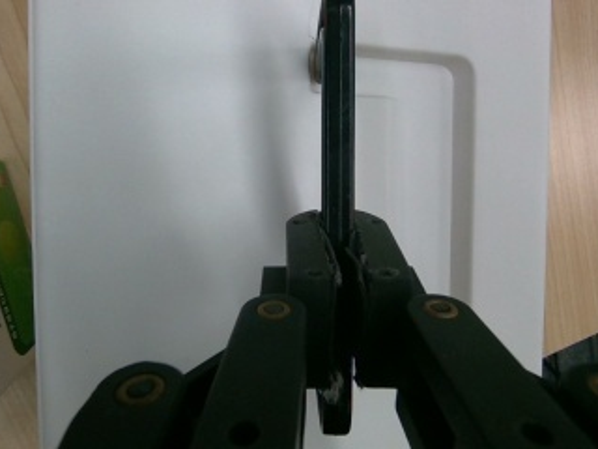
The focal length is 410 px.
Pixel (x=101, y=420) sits 52mm from the camera.
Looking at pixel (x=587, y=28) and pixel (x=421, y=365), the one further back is pixel (x=587, y=28).
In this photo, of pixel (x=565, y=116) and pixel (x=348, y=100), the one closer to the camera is pixel (x=348, y=100).
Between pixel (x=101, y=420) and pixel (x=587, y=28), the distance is 334mm.
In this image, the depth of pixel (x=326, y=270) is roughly 81mm.
